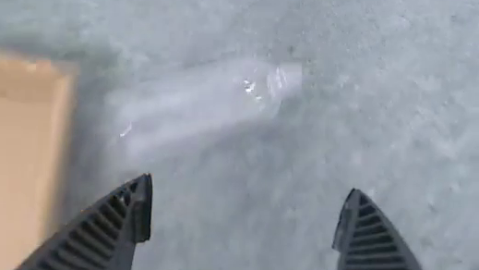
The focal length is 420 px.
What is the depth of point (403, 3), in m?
0.29
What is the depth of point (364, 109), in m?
0.27
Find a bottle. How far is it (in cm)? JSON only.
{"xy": [160, 118], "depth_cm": 24.6}
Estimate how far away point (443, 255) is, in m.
0.26
